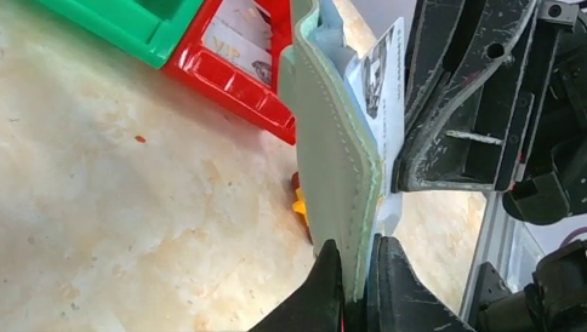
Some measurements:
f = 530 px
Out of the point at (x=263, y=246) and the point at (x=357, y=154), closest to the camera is the point at (x=357, y=154).
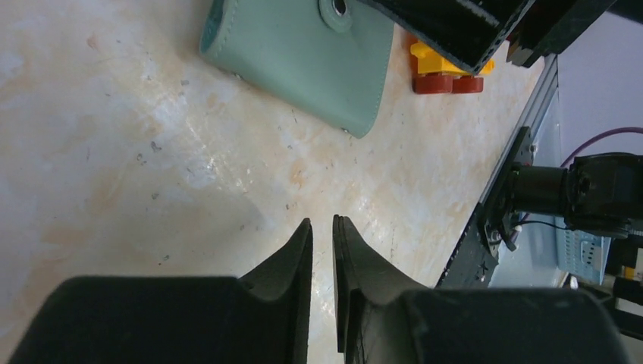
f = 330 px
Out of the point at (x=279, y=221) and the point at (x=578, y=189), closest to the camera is the point at (x=279, y=221).
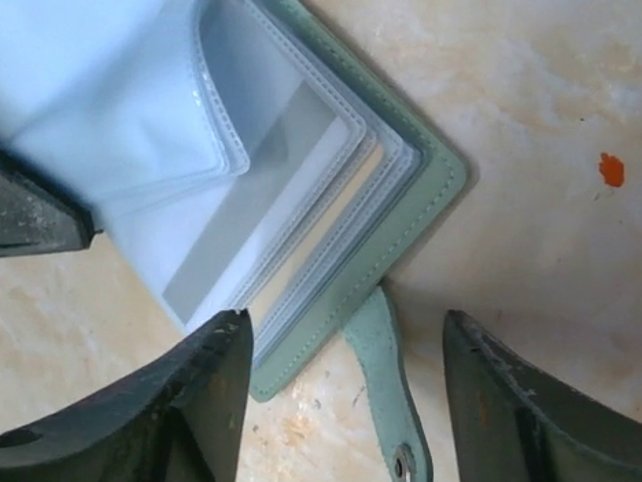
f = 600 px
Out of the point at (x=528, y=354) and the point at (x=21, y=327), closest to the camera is the point at (x=528, y=354).
